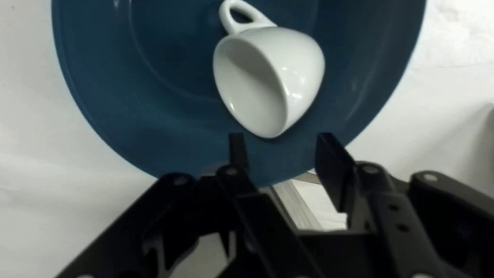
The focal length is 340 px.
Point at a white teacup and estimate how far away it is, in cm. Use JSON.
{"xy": [269, 58], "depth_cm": 17.8}
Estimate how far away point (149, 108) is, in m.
0.203
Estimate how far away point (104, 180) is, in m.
0.253
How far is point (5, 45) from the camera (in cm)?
19.6
